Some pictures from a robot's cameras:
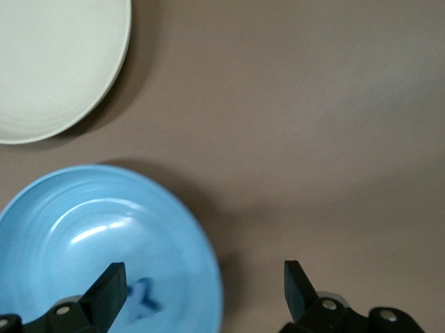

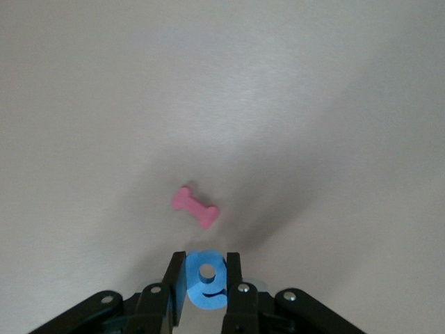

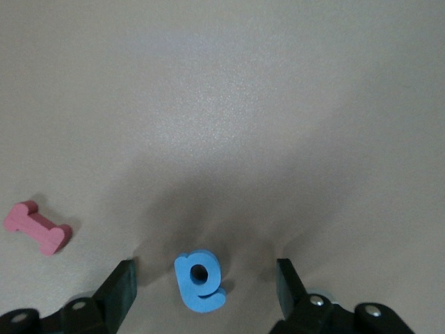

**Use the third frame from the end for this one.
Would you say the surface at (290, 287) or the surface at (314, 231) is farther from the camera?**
surface at (314, 231)

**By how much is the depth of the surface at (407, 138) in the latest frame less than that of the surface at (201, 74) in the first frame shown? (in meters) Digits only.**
0.059

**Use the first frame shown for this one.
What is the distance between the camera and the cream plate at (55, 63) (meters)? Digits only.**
0.221

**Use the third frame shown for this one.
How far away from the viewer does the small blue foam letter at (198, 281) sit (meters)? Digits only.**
0.150

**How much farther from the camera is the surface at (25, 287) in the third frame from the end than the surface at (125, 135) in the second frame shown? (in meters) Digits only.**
0.047

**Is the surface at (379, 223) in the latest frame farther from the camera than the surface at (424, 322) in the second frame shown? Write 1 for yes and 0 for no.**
0

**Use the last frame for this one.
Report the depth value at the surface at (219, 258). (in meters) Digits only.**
0.151

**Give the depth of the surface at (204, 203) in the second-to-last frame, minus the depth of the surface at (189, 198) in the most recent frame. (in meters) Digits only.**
0.037

